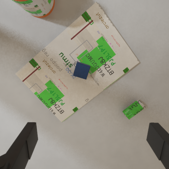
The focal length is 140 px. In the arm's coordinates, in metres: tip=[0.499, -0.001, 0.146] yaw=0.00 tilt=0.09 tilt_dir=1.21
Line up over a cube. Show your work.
Cube: pixel (81, 70)
Spot straight below the gripper: (81, 78)
Error right in the image: about -0.001 m
Error up in the image: about 0.022 m
Image right, in the arm's axes = (cos(yaw), sin(yaw)) = (cos(0.00), sin(0.00)) = (1.000, 0.000)
Image up, in the arm's axes = (-sin(yaw), cos(yaw)) = (0.000, 1.000)
Move = error right * image right + error up * image up = -0.001 * (1.000, 0.000) + 0.022 * (0.000, 1.000) = (-0.001, 0.022) m
New position = tip + move = (0.499, -0.001) + (-0.001, 0.022) = (0.498, 0.021) m
Length of the move = sqrt((-0.001)^2 + 0.022^2) = 0.022 m
Lined up before moving (within 0.02 m)? 0.022 >= 0.02, so no
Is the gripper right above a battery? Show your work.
Battery: pixel (133, 109)
Spot straight below the gripper: (81, 78)
Error right in the image: about 0.127 m
Error up in the image: about -0.075 m
Image right, in the arm's axes = (cos(yaw), sin(yaw)) = (cos(0.00), sin(0.00)) = (1.000, 0.000)
Image up, in the arm's axes = (-sin(yaw), cos(yaw)) = (0.000, 1.000)
Move = error right * image right + error up * image up = 0.127 * (1.000, 0.000) + (-0.075) * (0.000, 1.000) = (0.127, -0.075) m
New position = tip + move = (0.499, -0.001) + (0.127, -0.075) = (0.626, -0.076) m
Length of the move = sqrt(0.127^2 + (-0.075)^2) = 0.147 m
Lined up (within 0.02 m)? 0.147 >= 0.02, so no
